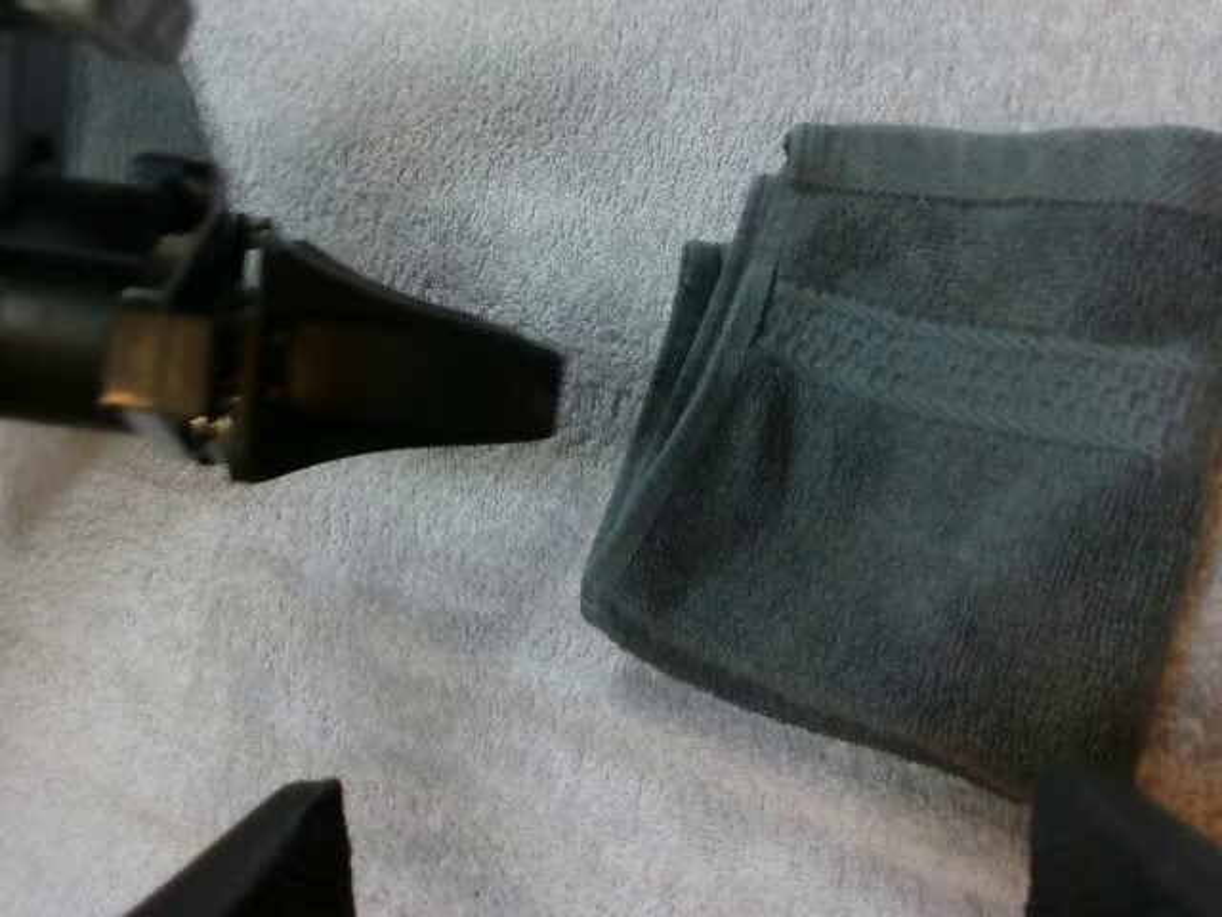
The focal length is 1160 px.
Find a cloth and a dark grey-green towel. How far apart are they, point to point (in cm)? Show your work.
Cloth: at (367, 621), depth: about 39.5 cm
Dark grey-green towel: at (902, 524), depth: about 29.6 cm
Difference in the image plane: about 16.2 cm
Depth difference = 39.5 - 29.6 = 9.9 cm
Straight-line distance = sqrt(difference in the image plane^2 + depth difference^2) = sqrt(16.2^2 + 9.9^2) = 19.0 cm
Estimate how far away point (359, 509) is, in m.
0.406
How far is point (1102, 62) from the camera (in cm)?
31.5
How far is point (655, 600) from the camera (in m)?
0.320
